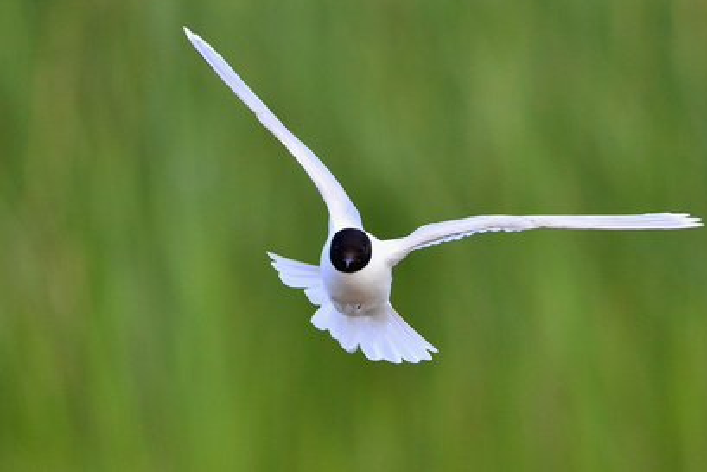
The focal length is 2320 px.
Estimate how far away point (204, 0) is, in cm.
277.2
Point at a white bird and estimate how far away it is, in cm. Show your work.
Position in the image: (370, 256)
Edges: (189, 38), (697, 225)
Span in the image = √((697 - 189)² + (225 - 38)²) = 541 px
True span ≈ 53.0 cm
Depth = focal length × true span / span in the image = 2320 × 53.0 / 541 = 227.3 cm
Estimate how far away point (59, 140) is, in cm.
270.1
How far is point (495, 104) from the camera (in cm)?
274.5
